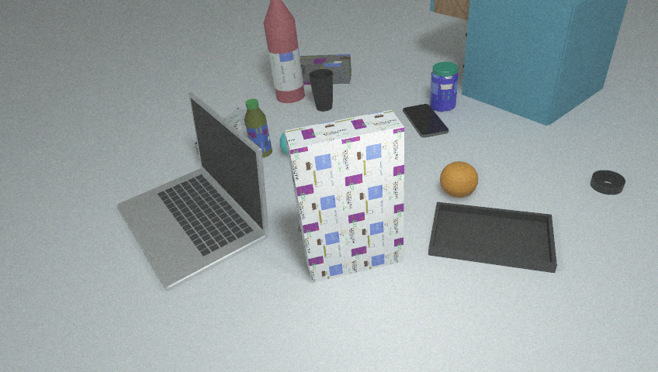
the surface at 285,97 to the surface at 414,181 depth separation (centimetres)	34.8
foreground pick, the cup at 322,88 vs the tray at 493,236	tray
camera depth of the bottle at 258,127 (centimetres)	114.9
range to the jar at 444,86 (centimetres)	125.0
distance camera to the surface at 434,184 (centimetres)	105.3
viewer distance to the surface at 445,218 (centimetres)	95.7
